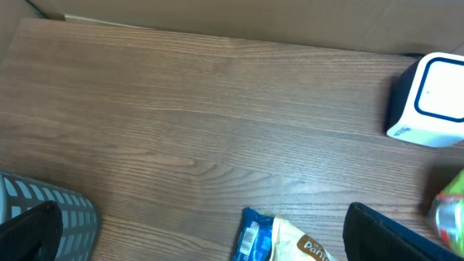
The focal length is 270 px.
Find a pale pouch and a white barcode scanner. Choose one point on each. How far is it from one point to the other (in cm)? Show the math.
Pale pouch: pixel (299, 253), depth ≈ 38.5 cm
White barcode scanner: pixel (426, 109), depth ≈ 38.9 cm
Gap across the image ≈ 28.0 cm
Depth gap = 38.9 − 38.5 = 0.4 cm
Straight-line distance = √(gap across the image² + depth gap²) = √(28.0² + 0.4²) = 28.0 cm
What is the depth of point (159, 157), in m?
0.488
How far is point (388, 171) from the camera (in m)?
0.434
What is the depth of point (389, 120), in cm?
44.7
